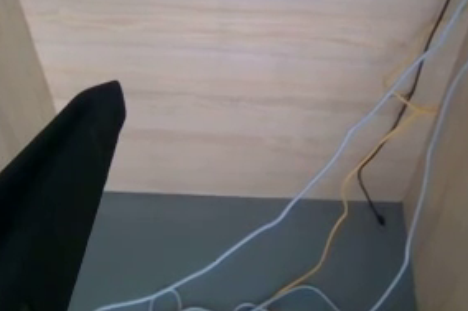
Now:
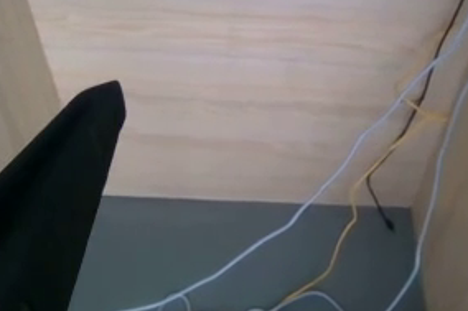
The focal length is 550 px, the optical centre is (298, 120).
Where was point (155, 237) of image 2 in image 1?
[147, 232]
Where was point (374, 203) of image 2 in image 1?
[365, 197]
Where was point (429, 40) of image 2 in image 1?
[418, 34]
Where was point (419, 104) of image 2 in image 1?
[409, 98]
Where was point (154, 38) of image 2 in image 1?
[144, 33]
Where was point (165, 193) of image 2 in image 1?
[157, 188]
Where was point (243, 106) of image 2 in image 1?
[233, 100]
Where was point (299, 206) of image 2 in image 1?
[289, 201]
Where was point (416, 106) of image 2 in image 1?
[405, 100]
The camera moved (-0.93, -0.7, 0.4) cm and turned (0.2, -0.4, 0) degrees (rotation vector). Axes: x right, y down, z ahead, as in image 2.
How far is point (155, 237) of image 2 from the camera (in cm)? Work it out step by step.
In image 1: (147, 232)
Lens distortion: small
Corrected for the turn = (147, 232) rotated by (-0.2, 0.4, 0) degrees = (151, 234)
Parallax in x = 151 - 155 = -4 px, too small to triangulate
Depth ≈ 116.5 cm
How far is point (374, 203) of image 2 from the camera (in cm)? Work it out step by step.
In image 1: (365, 197)
Lens distortion: small
Corrected for the turn = (365, 197) rotated by (-0.2, 0.4, 0) degrees = (369, 199)
Parallax in x = 369 - 374 = -5 px, too small to triangulate
Depth ≈ 123.3 cm
